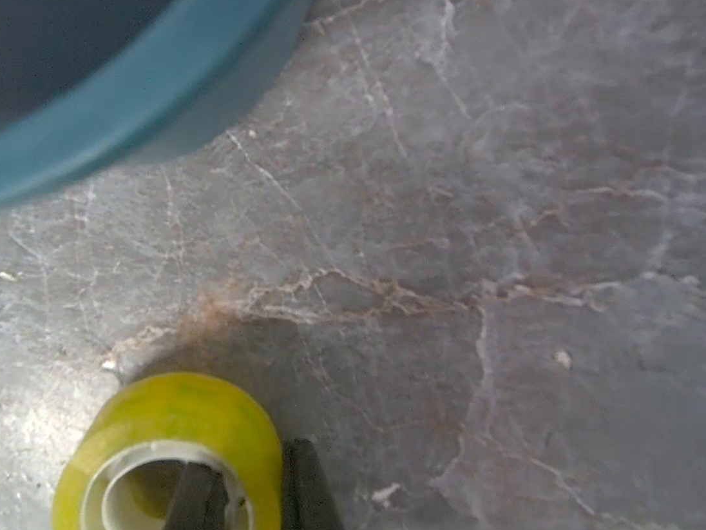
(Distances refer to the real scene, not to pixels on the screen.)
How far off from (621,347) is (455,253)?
0.129 ft

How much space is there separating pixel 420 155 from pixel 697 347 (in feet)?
0.226

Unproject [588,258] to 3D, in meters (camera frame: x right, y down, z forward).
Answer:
(0.049, -0.002, 0.109)

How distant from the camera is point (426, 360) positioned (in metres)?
0.108

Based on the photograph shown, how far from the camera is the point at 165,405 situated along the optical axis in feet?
0.258

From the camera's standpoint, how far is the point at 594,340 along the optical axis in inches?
4.37

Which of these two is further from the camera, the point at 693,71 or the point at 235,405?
the point at 693,71

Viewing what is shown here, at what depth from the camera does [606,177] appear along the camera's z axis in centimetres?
10.8

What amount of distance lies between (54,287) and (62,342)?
0.014 m

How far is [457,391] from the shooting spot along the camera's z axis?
0.110m

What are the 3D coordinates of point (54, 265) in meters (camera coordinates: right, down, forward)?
(-0.077, 0.001, 0.098)

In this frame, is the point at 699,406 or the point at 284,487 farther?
the point at 699,406

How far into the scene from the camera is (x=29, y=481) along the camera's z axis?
10.3cm

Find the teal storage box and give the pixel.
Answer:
(109,130)

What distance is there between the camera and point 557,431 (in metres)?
0.112

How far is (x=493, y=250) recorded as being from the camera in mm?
107

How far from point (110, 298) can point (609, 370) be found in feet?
0.382
